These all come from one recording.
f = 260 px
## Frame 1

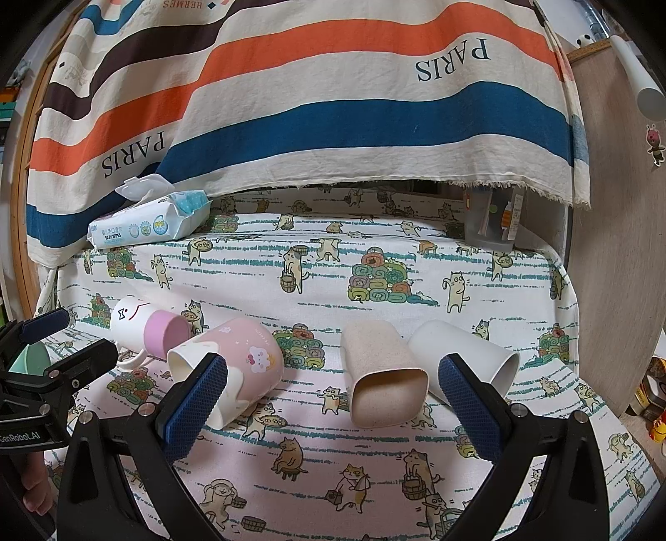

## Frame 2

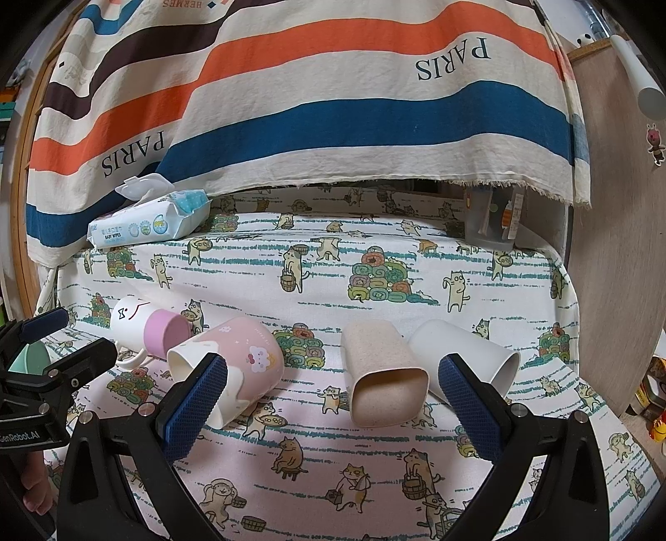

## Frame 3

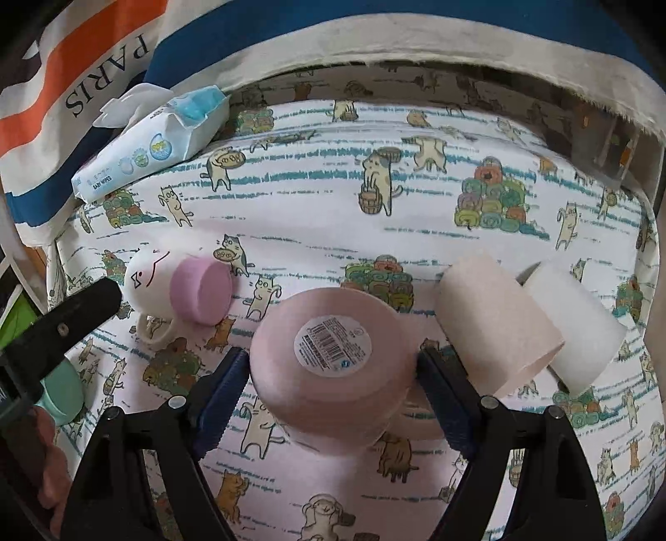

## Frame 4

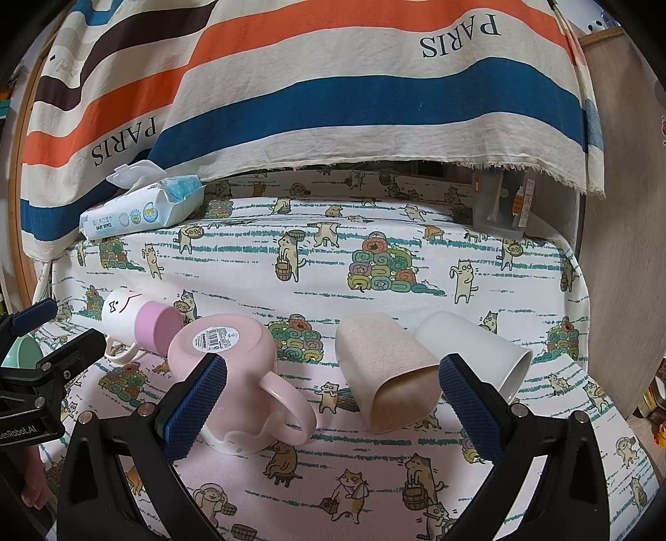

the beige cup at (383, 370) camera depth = 17.9 centimetres.
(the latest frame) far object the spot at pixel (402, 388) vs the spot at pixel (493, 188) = The spot at pixel (493, 188).
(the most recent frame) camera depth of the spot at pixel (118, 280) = 30.5 centimetres.
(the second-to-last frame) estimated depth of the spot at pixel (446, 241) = 20.7 centimetres.
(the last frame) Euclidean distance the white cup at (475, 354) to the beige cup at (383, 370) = 8.4 centimetres.
